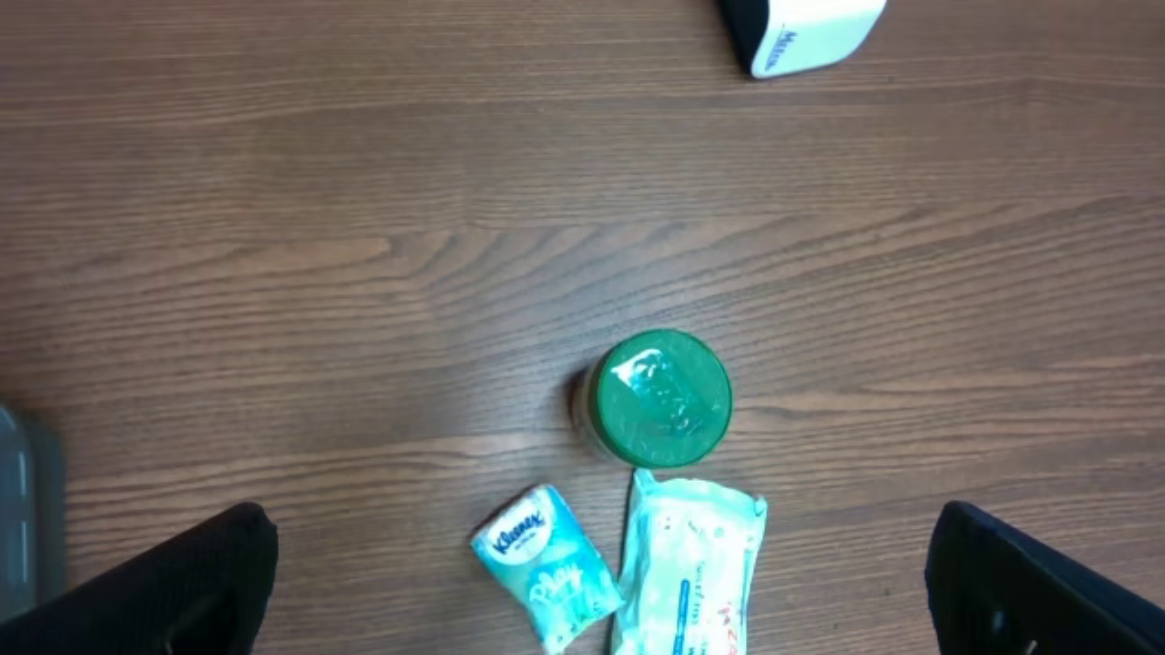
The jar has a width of 68 mm.
